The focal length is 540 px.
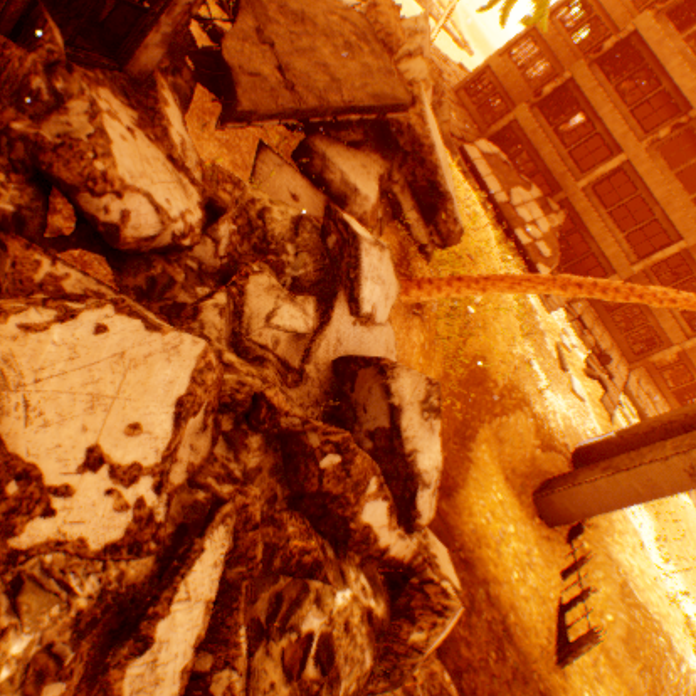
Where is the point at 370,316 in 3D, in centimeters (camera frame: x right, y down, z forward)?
(28, -44, 759)

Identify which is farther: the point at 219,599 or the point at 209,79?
the point at 209,79

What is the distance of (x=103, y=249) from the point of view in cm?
525

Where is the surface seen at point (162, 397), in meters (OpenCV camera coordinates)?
(-1.39, 0.37, 3.89)

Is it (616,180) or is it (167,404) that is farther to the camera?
(616,180)

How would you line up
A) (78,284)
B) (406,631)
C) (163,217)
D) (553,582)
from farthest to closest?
(553,582) > (406,631) > (163,217) > (78,284)

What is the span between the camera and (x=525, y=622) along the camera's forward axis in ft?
48.1

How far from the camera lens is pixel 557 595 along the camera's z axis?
16728 mm

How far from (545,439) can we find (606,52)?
63.6ft

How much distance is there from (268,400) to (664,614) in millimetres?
19762

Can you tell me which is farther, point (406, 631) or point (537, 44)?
point (537, 44)

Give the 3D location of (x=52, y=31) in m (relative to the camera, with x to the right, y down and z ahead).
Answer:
(-2.77, -2.97, 4.64)

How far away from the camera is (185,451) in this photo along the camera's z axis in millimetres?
4068

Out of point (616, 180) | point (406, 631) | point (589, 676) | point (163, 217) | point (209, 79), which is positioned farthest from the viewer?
point (616, 180)

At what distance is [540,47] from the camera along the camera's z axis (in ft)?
106

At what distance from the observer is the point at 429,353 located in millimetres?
12325

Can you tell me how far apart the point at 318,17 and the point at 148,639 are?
9510 millimetres

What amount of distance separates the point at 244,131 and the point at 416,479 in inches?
236

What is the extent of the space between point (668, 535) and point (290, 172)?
75.2 ft

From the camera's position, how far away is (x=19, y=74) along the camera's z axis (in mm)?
4356

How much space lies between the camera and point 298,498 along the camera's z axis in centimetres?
504

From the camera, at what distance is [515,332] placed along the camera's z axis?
19.6 m

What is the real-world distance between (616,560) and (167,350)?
19739 millimetres
